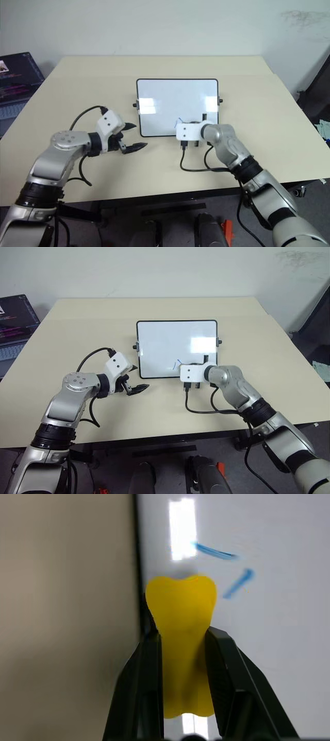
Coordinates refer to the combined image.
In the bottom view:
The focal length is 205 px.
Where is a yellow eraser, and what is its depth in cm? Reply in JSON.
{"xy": [181, 628], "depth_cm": 8.9}
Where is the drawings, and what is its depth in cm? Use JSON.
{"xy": [239, 583], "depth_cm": 11.7}
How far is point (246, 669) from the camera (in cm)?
6.7
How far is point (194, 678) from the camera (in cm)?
9.1
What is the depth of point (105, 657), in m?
0.10
